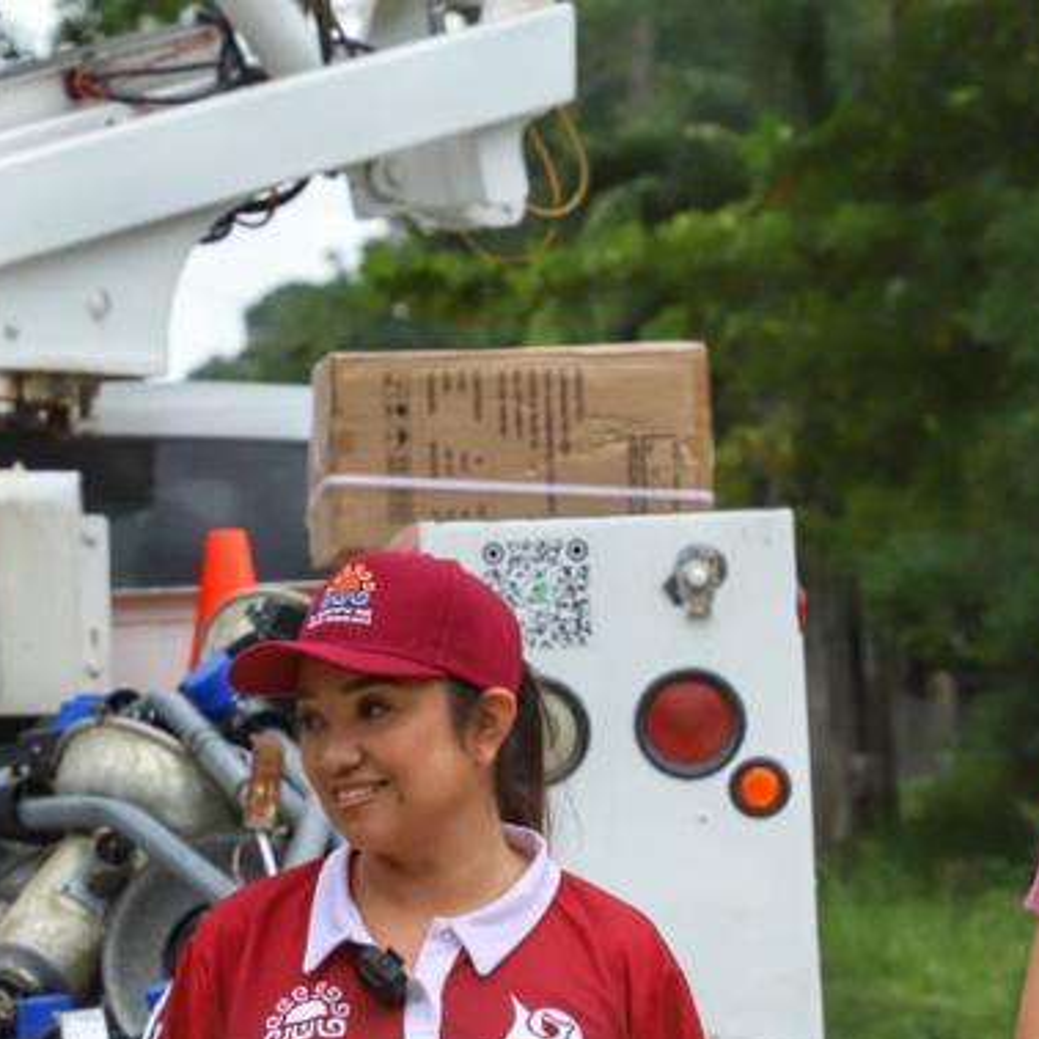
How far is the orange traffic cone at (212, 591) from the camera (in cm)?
714.8
